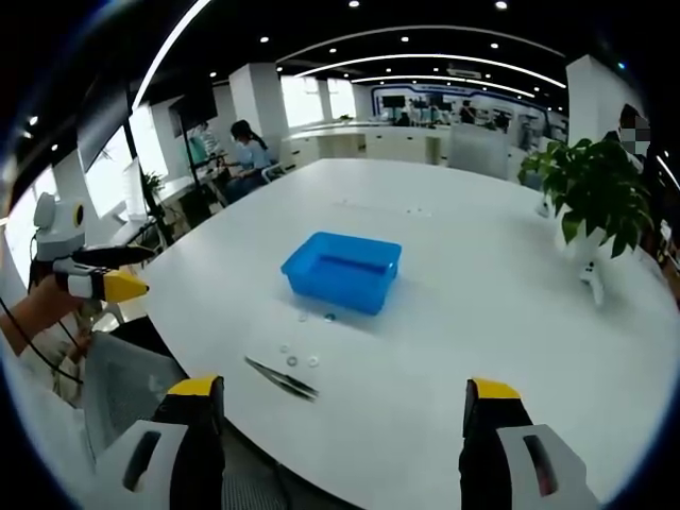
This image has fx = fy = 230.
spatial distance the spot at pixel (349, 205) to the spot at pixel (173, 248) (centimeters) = 59.4
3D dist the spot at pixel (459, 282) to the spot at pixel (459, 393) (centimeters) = 19.8
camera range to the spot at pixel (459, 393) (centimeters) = 21.4
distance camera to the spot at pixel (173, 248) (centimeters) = 59.7
